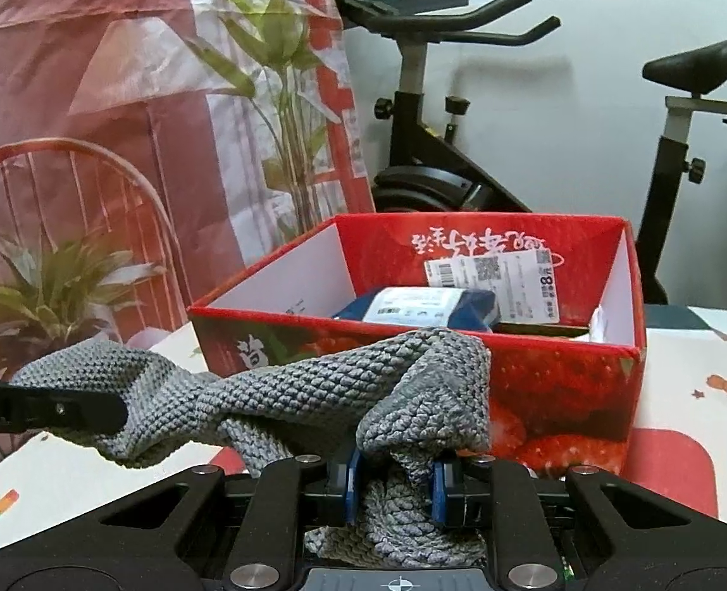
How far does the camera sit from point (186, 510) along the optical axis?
3.00 inches

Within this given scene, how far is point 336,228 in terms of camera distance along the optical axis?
1.642ft

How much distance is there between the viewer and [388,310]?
17.16 inches

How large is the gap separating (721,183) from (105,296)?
1295mm

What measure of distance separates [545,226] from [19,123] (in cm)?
54.8

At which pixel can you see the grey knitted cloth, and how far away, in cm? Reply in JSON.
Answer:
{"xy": [316, 391], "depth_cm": 14.5}

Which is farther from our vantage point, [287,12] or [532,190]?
[532,190]

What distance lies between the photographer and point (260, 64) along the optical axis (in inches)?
27.29

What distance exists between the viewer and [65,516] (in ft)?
1.02

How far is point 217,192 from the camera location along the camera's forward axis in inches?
25.88

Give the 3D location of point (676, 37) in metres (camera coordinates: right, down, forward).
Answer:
(0.729, -0.638, 0.822)

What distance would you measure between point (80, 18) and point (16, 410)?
508 millimetres

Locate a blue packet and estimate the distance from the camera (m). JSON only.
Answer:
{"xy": [430, 309], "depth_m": 0.417}

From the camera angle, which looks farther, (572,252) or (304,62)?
(304,62)

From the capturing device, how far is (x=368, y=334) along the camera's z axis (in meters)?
0.26

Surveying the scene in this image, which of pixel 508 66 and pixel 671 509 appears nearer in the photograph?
pixel 671 509

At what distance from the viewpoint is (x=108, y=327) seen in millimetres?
520

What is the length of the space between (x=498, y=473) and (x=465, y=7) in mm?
1367

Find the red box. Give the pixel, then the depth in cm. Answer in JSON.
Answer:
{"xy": [563, 391], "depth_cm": 21.5}

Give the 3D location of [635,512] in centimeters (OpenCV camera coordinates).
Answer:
(5.3, 4.2, 7.4)
